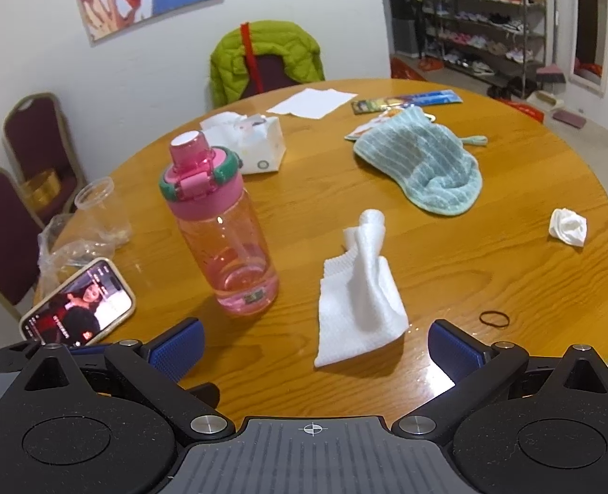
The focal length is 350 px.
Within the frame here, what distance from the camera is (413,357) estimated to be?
302 mm

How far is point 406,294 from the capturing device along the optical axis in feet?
1.17

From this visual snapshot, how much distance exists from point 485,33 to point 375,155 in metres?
3.06

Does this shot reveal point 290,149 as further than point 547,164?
Yes

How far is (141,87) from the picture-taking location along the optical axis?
60.64 inches

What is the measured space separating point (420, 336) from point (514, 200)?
25.7 centimetres

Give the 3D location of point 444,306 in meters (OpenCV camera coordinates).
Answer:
(0.141, 0.060, 0.334)

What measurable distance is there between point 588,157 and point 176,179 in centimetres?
236.2

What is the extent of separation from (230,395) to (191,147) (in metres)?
0.23

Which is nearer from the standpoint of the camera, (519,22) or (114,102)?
(114,102)

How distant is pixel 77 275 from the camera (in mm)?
380

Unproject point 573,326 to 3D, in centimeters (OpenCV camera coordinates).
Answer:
(27.0, 8.2, 27.3)

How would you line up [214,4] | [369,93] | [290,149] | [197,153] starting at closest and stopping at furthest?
[197,153] < [290,149] < [369,93] < [214,4]

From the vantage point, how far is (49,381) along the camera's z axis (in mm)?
70

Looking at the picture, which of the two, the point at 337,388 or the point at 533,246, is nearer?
the point at 337,388

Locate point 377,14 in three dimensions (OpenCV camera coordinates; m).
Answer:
(0.400, -1.297, 1.639)

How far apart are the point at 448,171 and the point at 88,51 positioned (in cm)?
177.1

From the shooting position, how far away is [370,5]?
1592 millimetres

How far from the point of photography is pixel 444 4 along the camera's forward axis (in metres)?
2.78

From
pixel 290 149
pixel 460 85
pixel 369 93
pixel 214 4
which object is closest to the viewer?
pixel 290 149

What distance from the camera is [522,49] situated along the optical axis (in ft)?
7.02

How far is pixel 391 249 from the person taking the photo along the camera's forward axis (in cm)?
40.7

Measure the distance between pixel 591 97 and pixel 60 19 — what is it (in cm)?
347.7
